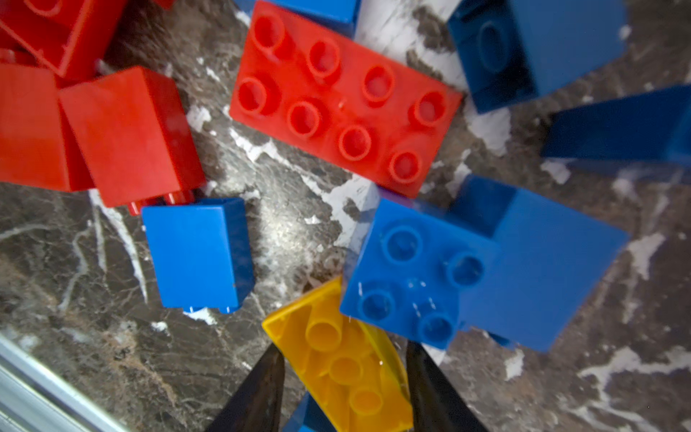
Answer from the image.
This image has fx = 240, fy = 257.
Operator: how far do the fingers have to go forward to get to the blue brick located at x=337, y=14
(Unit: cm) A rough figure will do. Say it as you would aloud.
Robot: two centimetres
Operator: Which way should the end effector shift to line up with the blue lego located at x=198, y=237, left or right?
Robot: left
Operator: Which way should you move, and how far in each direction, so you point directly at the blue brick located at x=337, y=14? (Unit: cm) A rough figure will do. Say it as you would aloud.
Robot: left zero centimetres; up eleven centimetres
